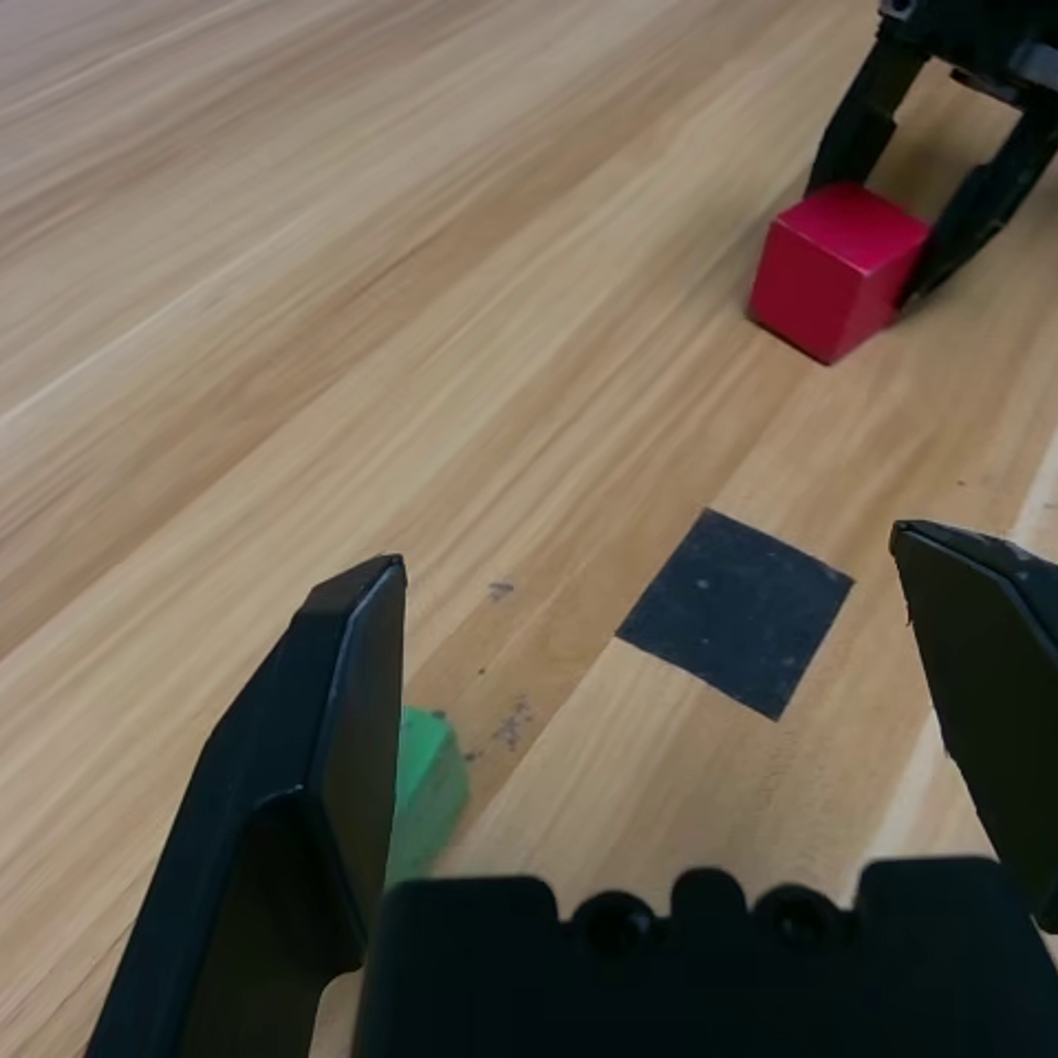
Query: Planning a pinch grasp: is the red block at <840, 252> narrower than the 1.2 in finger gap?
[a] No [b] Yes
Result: [a]
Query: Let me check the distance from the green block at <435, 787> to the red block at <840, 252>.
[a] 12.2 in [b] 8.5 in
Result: [b]
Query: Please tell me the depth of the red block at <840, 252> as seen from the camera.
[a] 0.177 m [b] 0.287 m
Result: [b]
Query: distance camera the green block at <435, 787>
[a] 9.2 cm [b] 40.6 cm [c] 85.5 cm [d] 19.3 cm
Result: [d]
